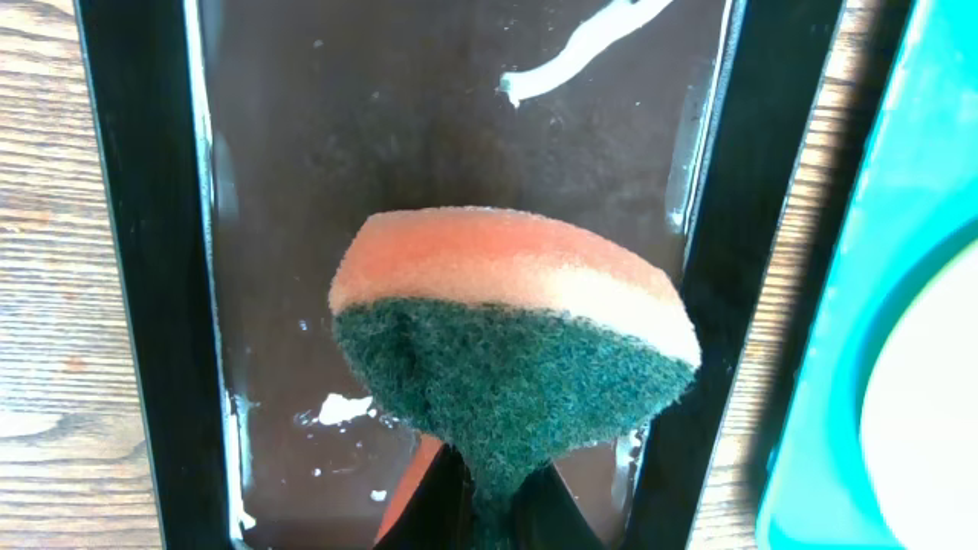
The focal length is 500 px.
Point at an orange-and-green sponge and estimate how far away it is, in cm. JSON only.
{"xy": [512, 344], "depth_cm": 6.4}
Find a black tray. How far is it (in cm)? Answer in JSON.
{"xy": [145, 275], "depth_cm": 14.7}
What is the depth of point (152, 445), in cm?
15.3
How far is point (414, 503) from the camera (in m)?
0.065
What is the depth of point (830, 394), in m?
0.212
